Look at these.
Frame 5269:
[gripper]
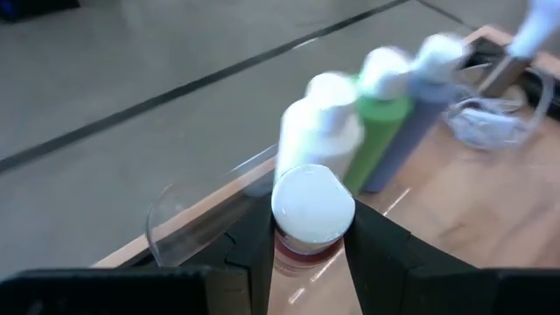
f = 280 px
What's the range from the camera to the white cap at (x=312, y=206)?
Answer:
I'd estimate 3.6in.
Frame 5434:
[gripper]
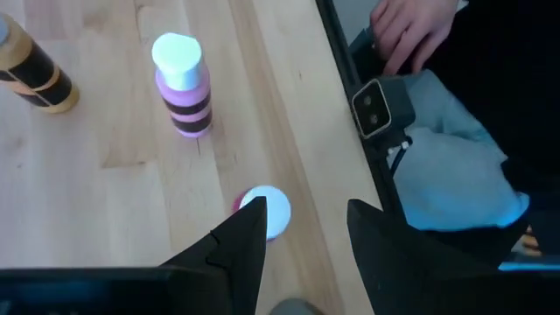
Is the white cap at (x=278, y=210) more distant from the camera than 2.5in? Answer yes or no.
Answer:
Yes.
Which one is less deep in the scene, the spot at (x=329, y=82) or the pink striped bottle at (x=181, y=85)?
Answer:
It's the pink striped bottle at (x=181, y=85).
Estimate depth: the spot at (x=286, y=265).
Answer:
Its depth is about 9.2in.
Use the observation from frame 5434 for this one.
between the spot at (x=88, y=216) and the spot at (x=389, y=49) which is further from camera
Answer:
The more distant is the spot at (x=389, y=49).
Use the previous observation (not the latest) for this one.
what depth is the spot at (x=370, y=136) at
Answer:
Estimated at 7.7in.
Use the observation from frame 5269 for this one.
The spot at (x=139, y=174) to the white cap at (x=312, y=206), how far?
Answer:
The distance is about 51.6in.
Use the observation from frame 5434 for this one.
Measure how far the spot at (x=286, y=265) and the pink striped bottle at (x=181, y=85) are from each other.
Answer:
Best guess: 6.3in.
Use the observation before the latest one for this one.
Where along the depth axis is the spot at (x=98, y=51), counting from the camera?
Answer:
Roughly 67.1in from the viewpoint.
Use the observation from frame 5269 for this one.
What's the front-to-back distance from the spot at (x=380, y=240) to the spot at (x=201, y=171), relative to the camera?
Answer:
The spot at (x=201, y=171) sits 47.6in further back.
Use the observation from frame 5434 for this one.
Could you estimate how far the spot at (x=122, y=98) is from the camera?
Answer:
Its depth is about 9.5in.
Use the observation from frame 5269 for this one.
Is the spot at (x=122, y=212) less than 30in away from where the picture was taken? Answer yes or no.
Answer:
No.
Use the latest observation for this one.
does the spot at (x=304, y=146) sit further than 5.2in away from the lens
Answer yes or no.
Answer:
Yes.
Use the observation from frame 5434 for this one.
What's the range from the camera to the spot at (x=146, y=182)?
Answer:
Depth: 9.0in.
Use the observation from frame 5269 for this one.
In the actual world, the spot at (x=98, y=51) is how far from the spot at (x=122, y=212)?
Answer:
Estimated: 45.1in.
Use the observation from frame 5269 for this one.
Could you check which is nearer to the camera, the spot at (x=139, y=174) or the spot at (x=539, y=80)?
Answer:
the spot at (x=539, y=80)
